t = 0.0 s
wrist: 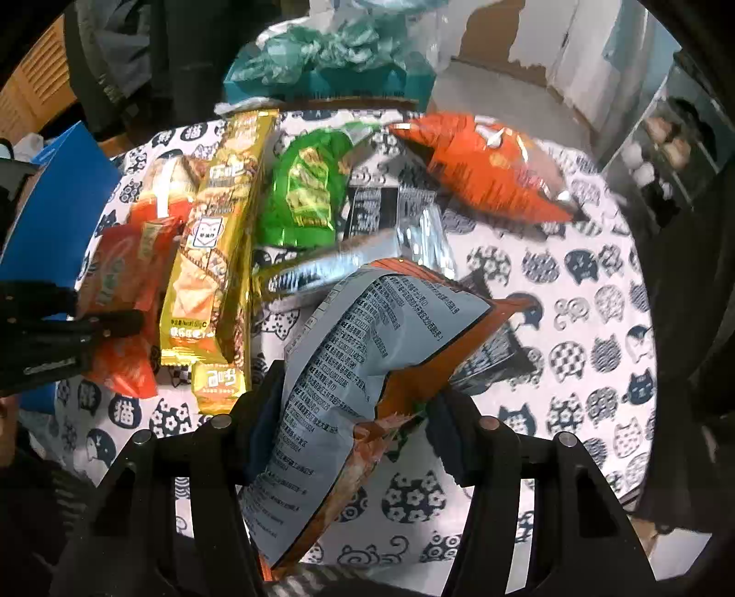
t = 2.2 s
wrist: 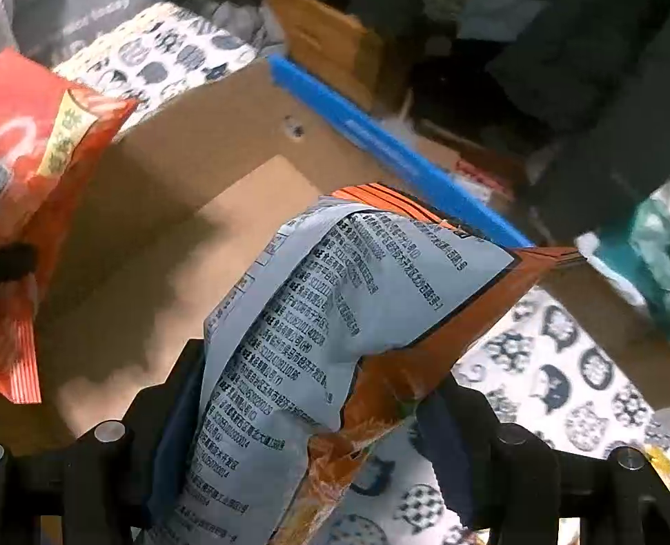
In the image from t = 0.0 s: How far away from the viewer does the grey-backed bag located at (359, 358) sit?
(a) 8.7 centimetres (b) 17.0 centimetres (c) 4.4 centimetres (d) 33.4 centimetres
(a) 8.7 centimetres

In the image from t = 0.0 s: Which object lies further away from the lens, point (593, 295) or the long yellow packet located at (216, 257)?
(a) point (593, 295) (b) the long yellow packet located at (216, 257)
(a) point (593, 295)

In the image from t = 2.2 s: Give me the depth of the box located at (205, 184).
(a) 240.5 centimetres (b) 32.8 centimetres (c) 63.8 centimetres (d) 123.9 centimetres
(b) 32.8 centimetres

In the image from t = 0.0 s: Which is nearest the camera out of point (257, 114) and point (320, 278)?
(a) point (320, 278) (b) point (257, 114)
(a) point (320, 278)

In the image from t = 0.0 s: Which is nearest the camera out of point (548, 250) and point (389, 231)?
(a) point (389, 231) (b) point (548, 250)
(a) point (389, 231)

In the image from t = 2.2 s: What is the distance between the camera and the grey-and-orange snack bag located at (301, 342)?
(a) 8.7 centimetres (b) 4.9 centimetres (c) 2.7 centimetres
(a) 8.7 centimetres

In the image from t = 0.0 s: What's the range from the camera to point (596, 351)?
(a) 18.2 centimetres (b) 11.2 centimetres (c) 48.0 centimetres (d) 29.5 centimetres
(a) 18.2 centimetres

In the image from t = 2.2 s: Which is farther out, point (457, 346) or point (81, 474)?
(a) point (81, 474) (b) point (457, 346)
(b) point (457, 346)

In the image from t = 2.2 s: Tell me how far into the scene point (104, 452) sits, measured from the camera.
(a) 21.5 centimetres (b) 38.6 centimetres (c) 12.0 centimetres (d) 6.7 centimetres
(d) 6.7 centimetres

